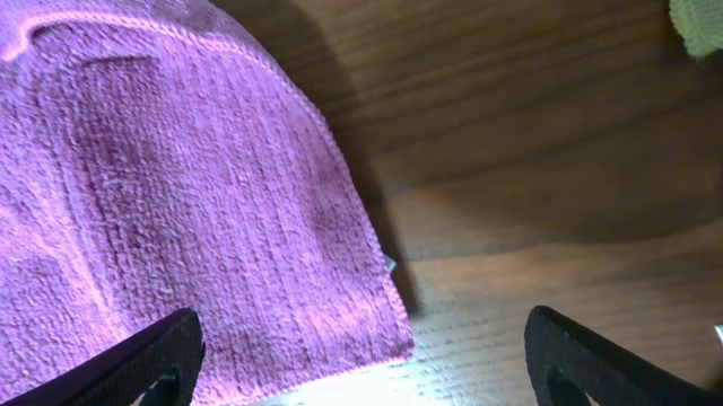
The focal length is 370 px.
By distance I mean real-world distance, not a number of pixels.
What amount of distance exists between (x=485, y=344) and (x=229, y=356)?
0.098 m

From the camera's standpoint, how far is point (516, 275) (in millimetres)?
131

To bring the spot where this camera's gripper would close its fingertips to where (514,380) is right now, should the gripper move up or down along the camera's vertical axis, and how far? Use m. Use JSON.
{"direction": "down", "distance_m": 0.031}

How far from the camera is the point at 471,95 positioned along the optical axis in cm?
13.0

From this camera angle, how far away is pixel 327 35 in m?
0.140

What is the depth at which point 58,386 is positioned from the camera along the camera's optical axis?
59mm

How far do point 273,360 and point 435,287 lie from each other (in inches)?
2.72

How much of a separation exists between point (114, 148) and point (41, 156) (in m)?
0.026

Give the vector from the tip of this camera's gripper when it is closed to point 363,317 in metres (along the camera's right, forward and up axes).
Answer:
(0.002, 0.040, -0.008)

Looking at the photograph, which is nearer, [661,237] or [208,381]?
[661,237]

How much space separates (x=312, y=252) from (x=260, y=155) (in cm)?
4.2

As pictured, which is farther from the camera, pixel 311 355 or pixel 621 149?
pixel 311 355

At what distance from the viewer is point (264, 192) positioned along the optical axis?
5.59 inches

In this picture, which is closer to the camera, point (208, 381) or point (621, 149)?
point (621, 149)

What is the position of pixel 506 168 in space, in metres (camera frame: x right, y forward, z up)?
(0.053, 0.130, 0.012)

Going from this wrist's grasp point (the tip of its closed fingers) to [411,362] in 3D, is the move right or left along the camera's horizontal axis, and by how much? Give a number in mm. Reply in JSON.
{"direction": "right", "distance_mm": 21}

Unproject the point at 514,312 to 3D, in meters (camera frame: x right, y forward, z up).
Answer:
(0.057, 0.132, -0.041)

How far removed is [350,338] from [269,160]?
74mm

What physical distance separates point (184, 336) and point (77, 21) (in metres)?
0.121

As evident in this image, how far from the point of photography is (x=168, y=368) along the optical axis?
3.20 inches

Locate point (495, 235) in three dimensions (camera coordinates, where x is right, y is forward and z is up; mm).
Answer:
(49, 132, -12)

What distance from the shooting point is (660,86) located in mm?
117

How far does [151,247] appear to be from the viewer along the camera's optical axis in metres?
0.143

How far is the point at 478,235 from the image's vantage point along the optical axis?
0.437 feet

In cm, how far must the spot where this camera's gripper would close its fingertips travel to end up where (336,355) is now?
5.2
